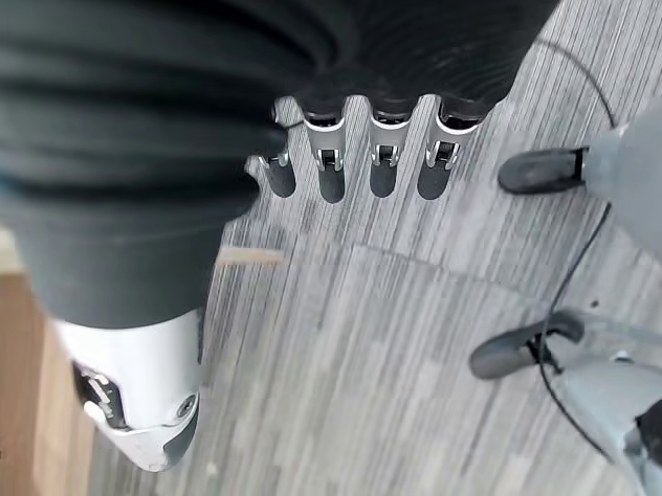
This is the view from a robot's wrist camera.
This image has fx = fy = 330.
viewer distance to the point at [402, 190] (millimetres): 603
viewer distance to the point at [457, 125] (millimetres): 122
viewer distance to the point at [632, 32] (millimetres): 517
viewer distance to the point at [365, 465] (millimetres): 646
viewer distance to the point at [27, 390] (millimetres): 756
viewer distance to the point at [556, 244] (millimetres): 557
